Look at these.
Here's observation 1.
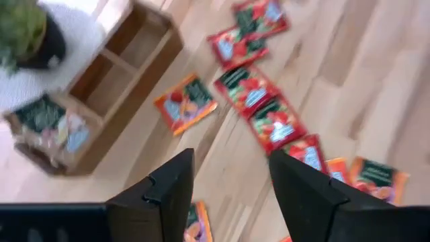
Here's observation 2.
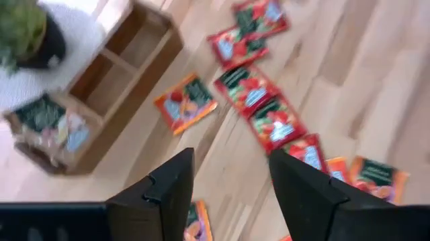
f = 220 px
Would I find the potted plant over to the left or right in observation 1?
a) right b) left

b) left

